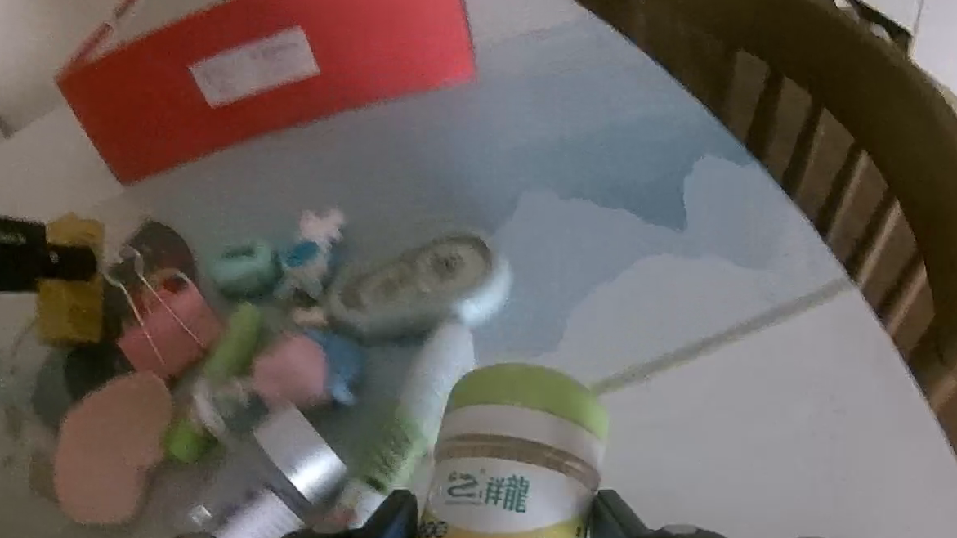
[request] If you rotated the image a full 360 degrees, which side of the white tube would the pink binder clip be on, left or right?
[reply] left
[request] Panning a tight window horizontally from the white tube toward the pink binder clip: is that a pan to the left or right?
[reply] left
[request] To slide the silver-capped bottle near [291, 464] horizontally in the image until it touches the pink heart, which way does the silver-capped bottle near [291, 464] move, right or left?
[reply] left
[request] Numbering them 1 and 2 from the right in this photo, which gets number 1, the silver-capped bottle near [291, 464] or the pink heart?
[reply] the silver-capped bottle
